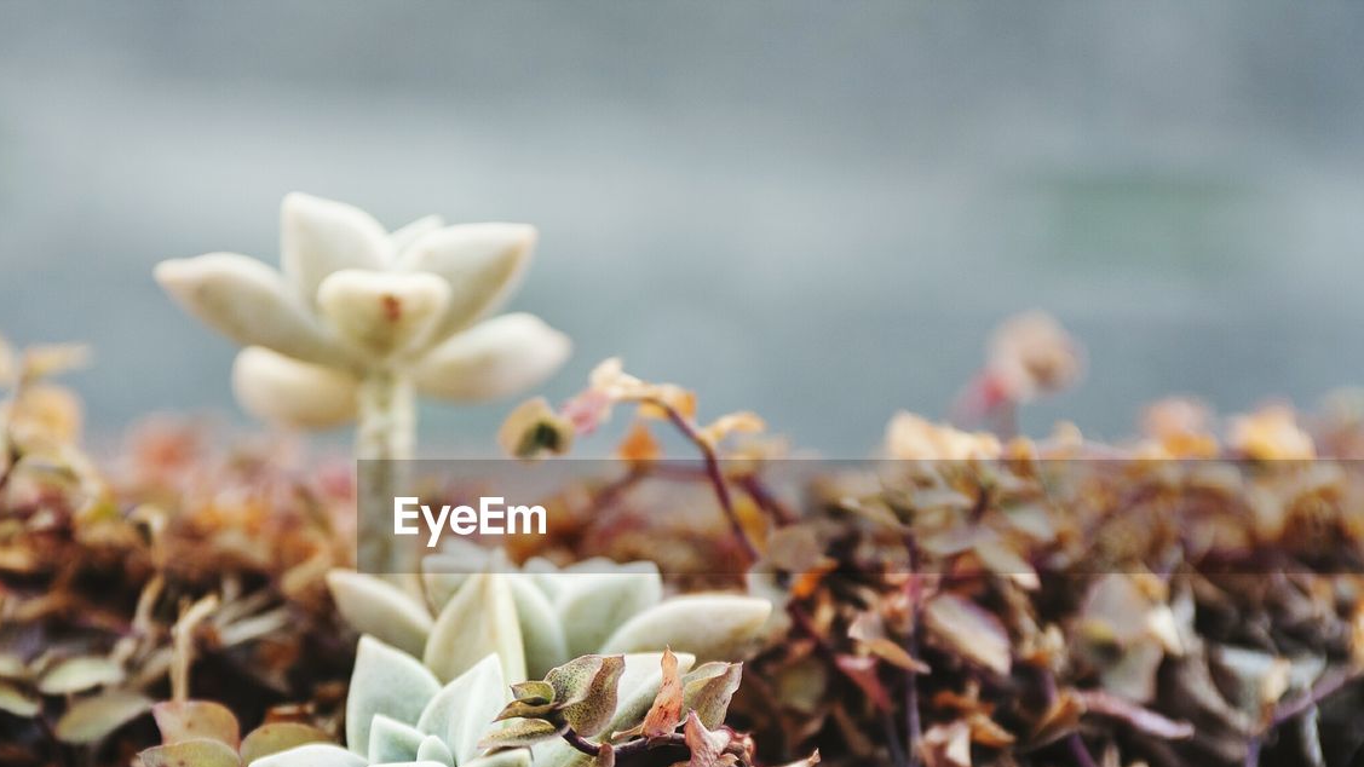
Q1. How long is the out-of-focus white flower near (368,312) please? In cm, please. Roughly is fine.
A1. 8

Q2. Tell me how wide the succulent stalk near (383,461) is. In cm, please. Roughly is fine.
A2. 1

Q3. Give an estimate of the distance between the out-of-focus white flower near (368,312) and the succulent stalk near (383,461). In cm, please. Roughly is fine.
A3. 4

